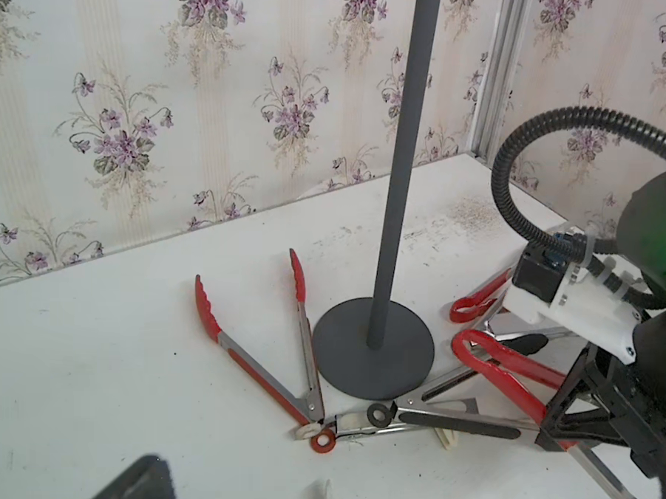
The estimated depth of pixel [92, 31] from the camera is 0.574 m.
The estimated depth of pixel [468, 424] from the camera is 0.465 m.
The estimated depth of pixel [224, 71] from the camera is 0.671 m.
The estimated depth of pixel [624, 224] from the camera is 0.264 m.
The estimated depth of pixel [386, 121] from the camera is 0.866 m.
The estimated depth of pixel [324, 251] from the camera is 0.706 m.
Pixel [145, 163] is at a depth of 0.679 m.
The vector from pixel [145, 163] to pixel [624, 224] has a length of 0.584 m.
